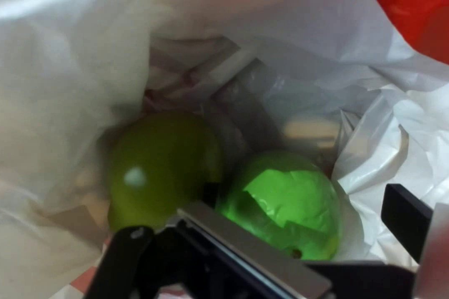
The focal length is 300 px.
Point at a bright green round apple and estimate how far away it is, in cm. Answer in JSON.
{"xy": [165, 162], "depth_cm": 14.7}
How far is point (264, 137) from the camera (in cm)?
19.3
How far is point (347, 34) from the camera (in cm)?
12.6
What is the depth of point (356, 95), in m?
0.168
